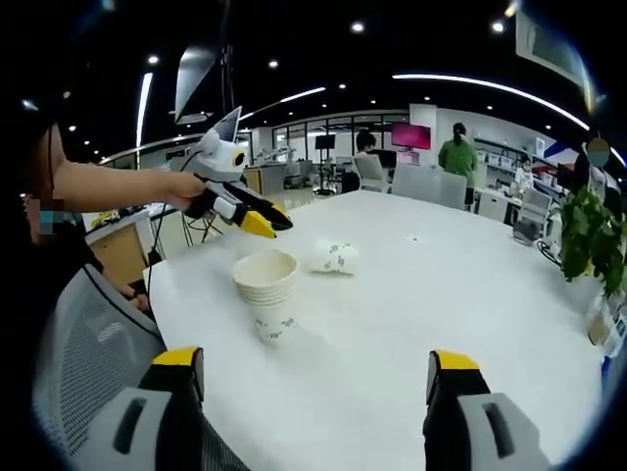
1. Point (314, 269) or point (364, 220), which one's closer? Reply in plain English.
Depth-wise, of point (364, 220) and point (314, 269), the nearer is point (314, 269).
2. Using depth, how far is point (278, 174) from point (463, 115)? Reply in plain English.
Measured point to point, point (278, 174) and point (463, 115) are 485.6 centimetres apart.
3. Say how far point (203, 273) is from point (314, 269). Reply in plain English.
In the real scene, point (203, 273) and point (314, 269) are separated by 25.4 centimetres, point to point.
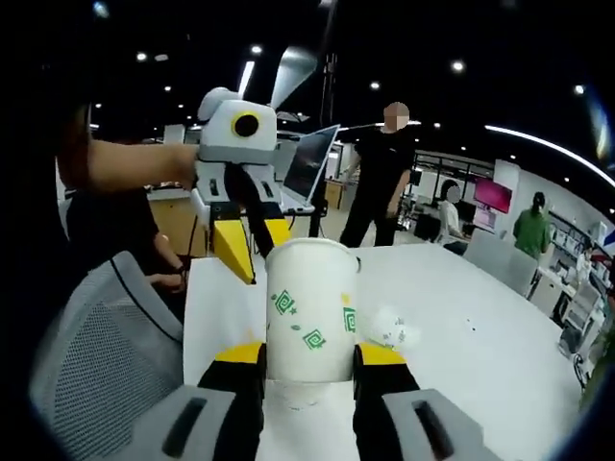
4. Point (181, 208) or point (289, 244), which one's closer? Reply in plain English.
Depth-wise, of point (289, 244) and point (181, 208), the nearer is point (289, 244).
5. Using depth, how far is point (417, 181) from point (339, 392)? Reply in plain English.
Measured point to point, point (417, 181) and point (339, 392) are 446.8 centimetres apart.
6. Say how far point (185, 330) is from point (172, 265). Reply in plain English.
In the real scene, point (185, 330) and point (172, 265) are separated by 61.5 centimetres, point to point.
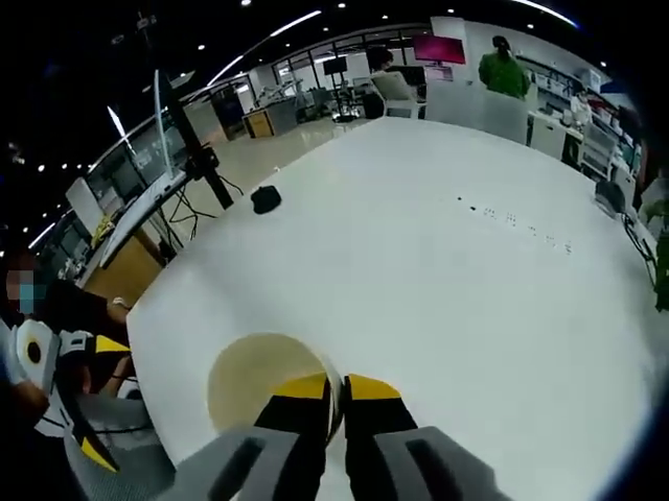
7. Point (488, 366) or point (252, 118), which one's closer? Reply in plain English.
Depth-wise, of point (252, 118) and point (488, 366), the nearer is point (488, 366).
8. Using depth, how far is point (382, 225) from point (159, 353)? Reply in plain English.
Measured point to point, point (382, 225) and point (159, 353) are 42.2 centimetres apart.
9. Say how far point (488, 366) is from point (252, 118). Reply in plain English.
In the real scene, point (488, 366) and point (252, 118) are separated by 525.6 centimetres, point to point.
